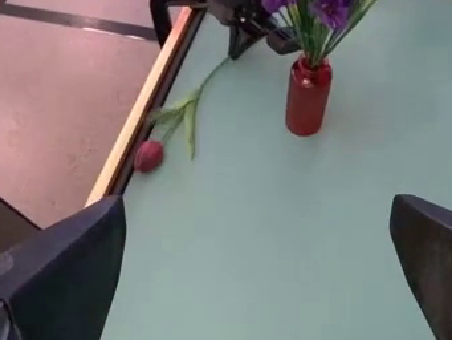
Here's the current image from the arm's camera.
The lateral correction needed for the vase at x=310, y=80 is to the right.
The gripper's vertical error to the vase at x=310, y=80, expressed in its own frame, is 5 centimetres down.
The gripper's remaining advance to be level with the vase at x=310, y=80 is 41 centimetres.
